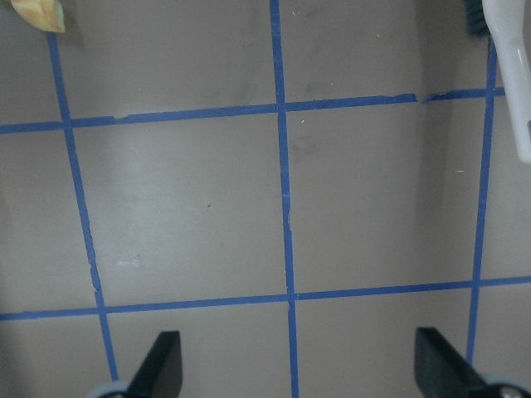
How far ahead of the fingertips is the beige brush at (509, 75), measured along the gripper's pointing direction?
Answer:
22.0 centimetres
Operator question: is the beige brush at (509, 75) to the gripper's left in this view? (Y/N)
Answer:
N
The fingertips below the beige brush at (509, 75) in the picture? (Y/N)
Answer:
Y
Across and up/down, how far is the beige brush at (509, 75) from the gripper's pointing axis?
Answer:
22.0 centimetres to the right; 15.8 centimetres up
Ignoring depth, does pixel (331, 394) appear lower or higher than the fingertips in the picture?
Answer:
lower
